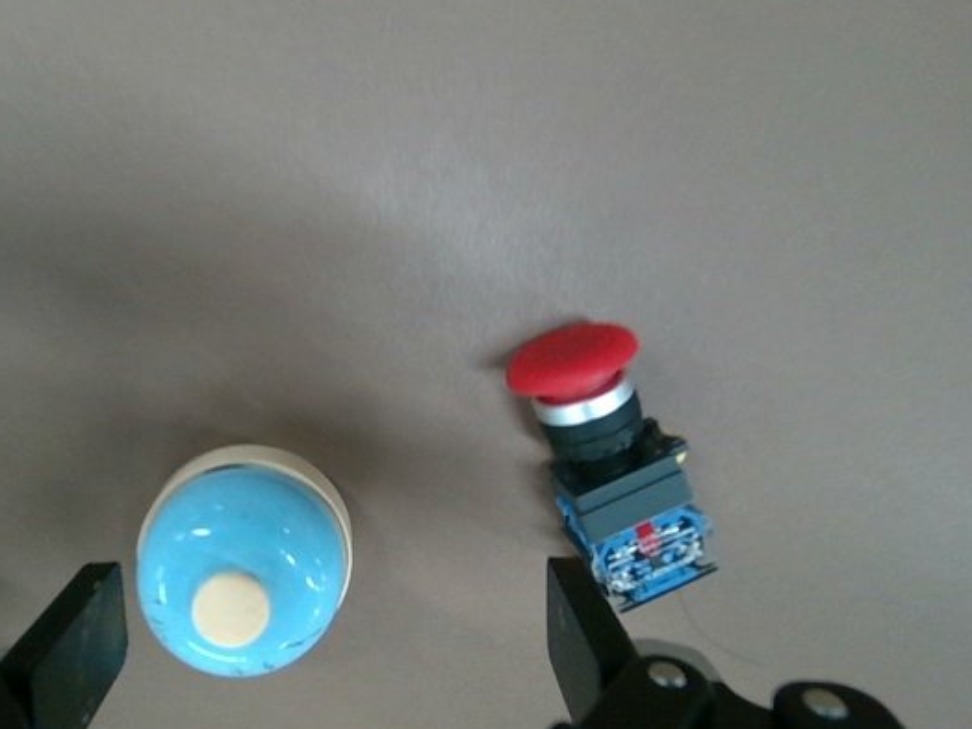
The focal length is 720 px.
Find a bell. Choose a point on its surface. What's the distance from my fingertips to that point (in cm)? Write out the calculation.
Where the fingertips would meet: at (335, 572), depth ≈ 16.4 cm
Bell: at (243, 561), depth ≈ 18.7 cm
Forward = object depth - fingertip depth = 18.7 - 16.4 = 2.3 cm
Right of the fingertips ≈ -2.5 cm
Down from the fingertips ≈ 0.6 cm
Distance = √(forward² + right² + down²) = √(2.3² + (-2.5)² + 0.6²) = 3.4 cm
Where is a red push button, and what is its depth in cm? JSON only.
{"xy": [601, 457], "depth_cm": 19.7}
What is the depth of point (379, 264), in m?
0.21
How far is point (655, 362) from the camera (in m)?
0.22
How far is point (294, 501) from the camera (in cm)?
19.9
